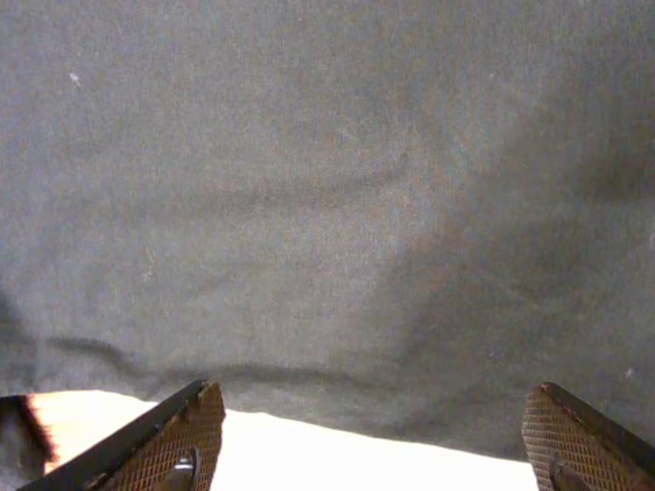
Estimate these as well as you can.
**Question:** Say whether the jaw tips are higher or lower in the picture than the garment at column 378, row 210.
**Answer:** Lower

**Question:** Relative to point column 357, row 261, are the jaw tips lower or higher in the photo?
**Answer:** Lower

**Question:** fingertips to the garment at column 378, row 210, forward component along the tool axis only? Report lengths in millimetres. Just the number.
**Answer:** 88

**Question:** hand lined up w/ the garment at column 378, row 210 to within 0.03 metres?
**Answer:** Yes

